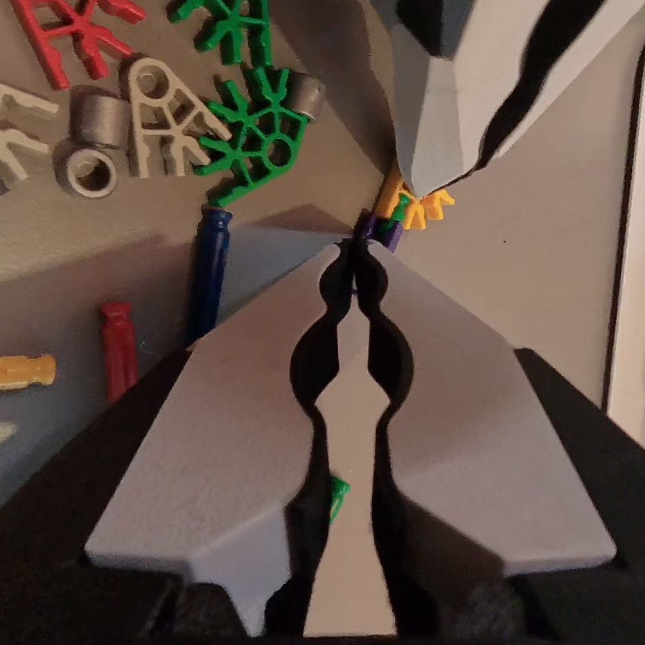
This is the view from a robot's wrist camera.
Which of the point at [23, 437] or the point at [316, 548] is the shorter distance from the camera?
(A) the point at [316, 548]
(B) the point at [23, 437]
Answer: A
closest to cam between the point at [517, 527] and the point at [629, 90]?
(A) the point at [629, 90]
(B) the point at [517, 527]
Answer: B
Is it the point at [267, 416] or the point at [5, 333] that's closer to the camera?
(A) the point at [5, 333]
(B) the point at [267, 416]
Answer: B
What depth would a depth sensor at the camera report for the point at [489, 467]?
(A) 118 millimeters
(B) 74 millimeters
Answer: B
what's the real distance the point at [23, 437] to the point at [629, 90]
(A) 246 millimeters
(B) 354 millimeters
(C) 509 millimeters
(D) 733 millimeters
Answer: A
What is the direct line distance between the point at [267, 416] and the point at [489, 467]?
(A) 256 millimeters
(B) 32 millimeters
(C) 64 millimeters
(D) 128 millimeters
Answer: B
